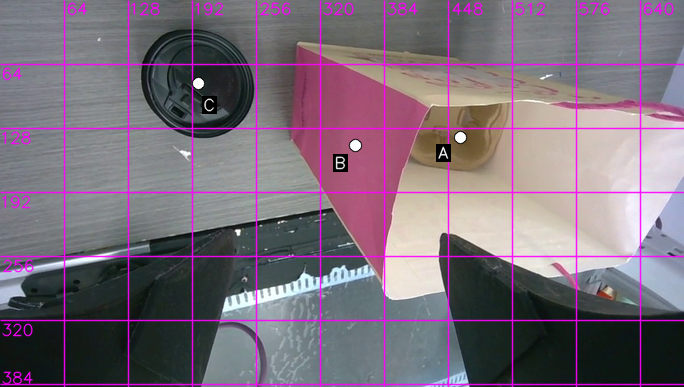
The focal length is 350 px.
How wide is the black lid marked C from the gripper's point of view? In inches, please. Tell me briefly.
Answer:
About 3.7 inches, judging by the image.
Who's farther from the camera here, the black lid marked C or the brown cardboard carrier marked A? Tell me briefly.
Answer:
the brown cardboard carrier
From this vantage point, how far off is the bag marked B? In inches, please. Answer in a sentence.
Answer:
The camera is 8.7 inches from the bag marked B.
